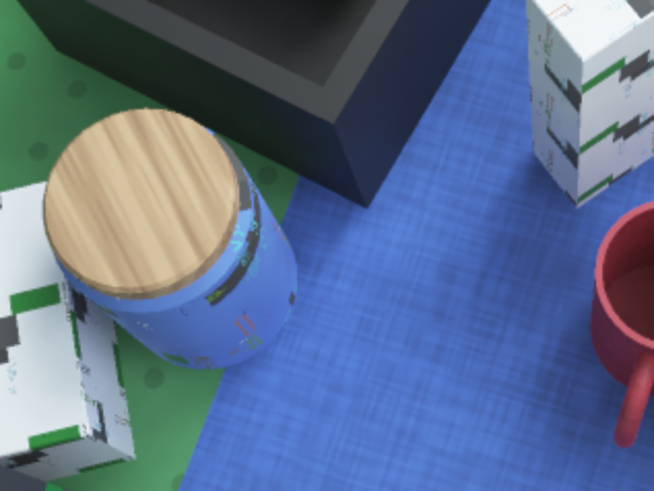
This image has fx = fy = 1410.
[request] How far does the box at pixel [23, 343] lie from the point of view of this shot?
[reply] Roughly 0.668 meters.
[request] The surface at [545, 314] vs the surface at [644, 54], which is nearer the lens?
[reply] It's the surface at [644, 54].
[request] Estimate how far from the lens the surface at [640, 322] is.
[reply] Looks like 0.696 meters.
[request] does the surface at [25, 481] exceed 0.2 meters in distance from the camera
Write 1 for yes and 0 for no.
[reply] 1
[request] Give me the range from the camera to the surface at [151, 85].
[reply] I'd estimate 0.748 meters.
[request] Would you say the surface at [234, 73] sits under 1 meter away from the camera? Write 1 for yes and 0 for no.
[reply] 1
